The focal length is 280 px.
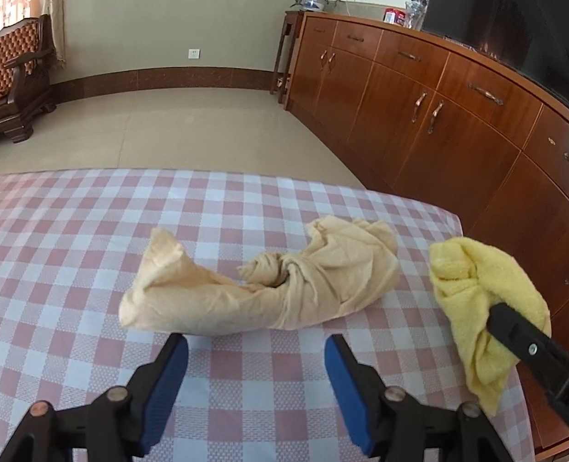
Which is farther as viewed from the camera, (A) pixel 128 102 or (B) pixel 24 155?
(A) pixel 128 102

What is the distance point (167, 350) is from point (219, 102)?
200.0 cm

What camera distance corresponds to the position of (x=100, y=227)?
0.540 feet

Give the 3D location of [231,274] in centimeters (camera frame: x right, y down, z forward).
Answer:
(-3.1, 2.5, 15.9)

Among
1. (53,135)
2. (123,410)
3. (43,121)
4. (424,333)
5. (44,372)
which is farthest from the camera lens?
(43,121)

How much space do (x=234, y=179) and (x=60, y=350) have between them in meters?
0.185

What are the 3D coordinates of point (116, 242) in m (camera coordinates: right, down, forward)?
(-0.108, 0.005, 0.158)

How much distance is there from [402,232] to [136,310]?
214mm

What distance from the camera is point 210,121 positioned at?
4.970ft

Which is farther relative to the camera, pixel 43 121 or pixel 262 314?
pixel 43 121

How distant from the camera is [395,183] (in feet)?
3.494

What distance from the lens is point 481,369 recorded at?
0.119 meters

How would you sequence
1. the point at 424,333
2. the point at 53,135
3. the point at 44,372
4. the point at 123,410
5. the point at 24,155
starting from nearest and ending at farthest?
the point at 123,410
the point at 44,372
the point at 424,333
the point at 24,155
the point at 53,135

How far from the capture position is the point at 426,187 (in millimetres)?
917

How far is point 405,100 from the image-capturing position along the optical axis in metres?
0.940

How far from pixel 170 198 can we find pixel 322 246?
122 millimetres

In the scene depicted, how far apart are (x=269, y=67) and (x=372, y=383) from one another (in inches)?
98.68

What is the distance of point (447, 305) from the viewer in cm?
14.2

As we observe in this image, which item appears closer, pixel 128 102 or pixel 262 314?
pixel 262 314

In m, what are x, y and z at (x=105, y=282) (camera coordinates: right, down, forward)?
(-0.102, 0.027, 0.134)

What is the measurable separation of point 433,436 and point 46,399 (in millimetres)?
159

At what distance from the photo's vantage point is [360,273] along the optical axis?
14.3 cm

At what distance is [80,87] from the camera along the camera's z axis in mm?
1588
